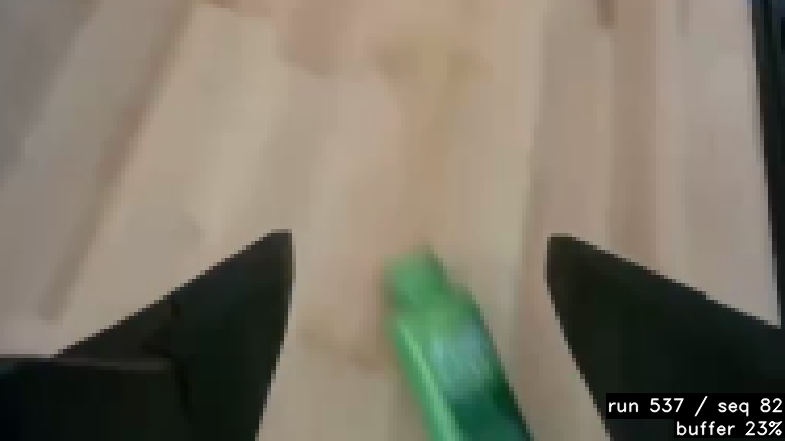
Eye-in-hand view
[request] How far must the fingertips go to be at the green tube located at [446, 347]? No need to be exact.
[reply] 100 mm
